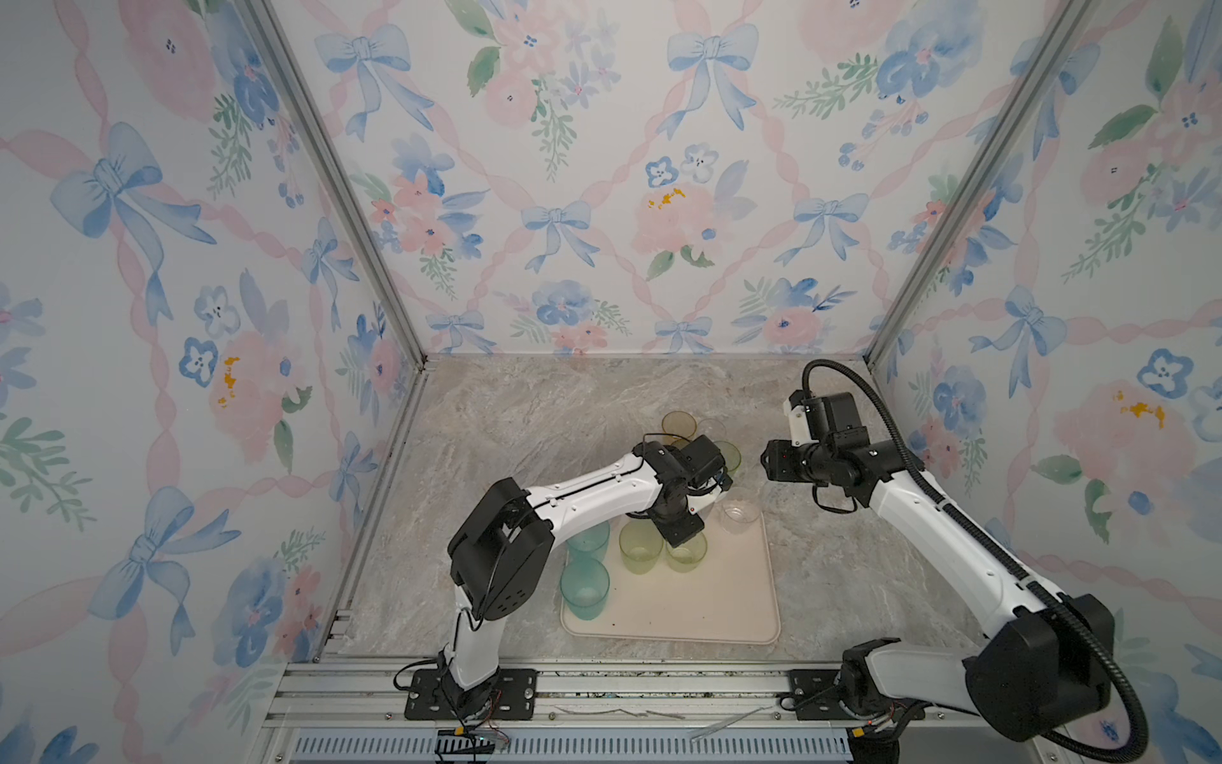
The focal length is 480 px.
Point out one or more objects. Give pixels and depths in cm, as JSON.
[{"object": "aluminium rail frame", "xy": [585, 715], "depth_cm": 74.0}, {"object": "small clear glass", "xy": [739, 507], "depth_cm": 94.7}]
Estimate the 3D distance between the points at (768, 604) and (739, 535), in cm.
13.2
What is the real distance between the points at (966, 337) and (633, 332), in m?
0.721
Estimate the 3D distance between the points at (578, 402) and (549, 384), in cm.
9.9
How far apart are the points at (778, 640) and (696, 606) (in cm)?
14.6
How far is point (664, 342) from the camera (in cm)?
125.8
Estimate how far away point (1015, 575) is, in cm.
44.6
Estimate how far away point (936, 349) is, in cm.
104.8
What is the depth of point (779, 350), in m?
1.286
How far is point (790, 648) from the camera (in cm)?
80.6
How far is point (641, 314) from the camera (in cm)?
119.4
